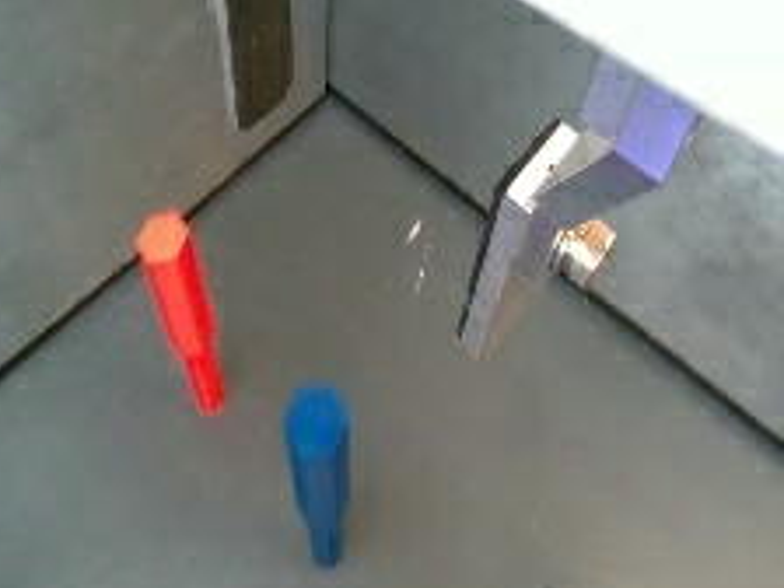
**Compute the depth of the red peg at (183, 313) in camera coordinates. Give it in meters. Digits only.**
0.250

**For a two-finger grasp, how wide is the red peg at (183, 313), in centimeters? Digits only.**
2.2

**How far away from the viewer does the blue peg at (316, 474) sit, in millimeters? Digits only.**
195

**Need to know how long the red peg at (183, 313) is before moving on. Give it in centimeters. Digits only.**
10.3

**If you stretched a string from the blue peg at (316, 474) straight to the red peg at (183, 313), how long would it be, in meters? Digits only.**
0.093

